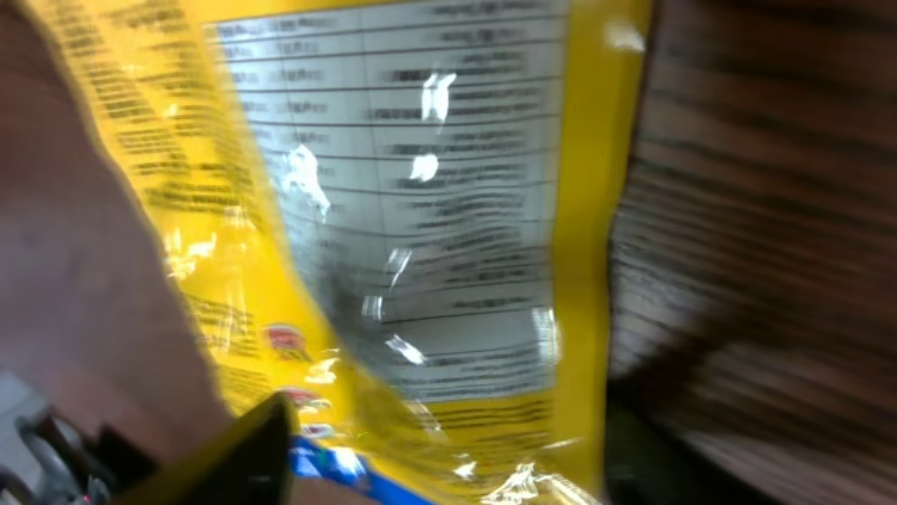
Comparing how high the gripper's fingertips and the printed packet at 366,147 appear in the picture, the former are lower.
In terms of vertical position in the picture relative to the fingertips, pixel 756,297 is further up.
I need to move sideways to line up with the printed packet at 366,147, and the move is 1.2 cm left.
